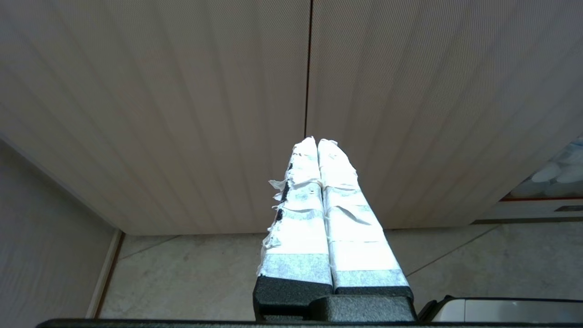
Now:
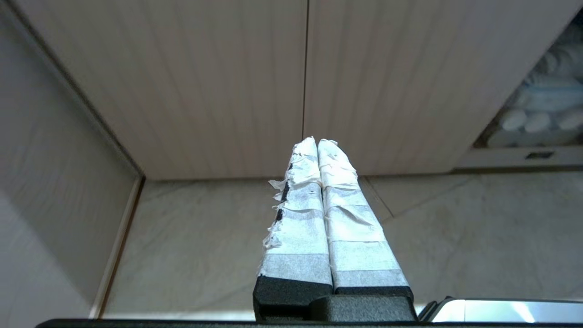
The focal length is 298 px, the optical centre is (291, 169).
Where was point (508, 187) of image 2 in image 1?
[534, 240]
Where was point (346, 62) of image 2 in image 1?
[356, 132]
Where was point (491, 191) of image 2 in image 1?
[515, 244]
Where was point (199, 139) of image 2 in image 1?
[181, 202]
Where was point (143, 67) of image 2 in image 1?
[105, 139]
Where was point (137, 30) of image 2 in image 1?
[91, 103]
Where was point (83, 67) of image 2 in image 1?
[31, 138]
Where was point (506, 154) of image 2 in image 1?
[534, 206]
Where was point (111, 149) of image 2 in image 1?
[83, 207]
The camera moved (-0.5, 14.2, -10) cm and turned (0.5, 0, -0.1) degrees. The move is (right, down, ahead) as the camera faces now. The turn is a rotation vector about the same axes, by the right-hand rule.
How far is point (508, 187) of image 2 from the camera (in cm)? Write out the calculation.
Same point in image 1: (534, 240)
Lens distortion: small
Corrected for the turn = (534, 240) rotated by (-0.5, 0, 0.1) degrees = (534, 243)
Disparity in y = 243 - 187 = 56 px
Pixels from centre = 243 - 169 = 74 px
Depth = (focal length * move down - pixels from centre * move ahead) / disparity = (298 * 14.2 - 74 * (-10)) / 56 = (4231.6 - (-740)) / 56 = 4971.6 / 56 = 88.8 cm
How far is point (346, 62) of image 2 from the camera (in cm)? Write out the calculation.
Same point in image 1: (356, 132)
Lens distortion: small
Corrected for the turn = (356, 132) rotated by (-0.5, 0, 0.1) degrees = (356, 135)
Disparity in y = 135 - 62 = 73 px
Pixels from centre = 135 - 169 = -34 px
Depth = (focal length * move down - pixels from centre * move ahead) / disparity = (298 * 14.2 - (-34) * (-10)) / 73 = (4231.6 - 340) / 73 = 3891.6 / 73 = 53.3 cm
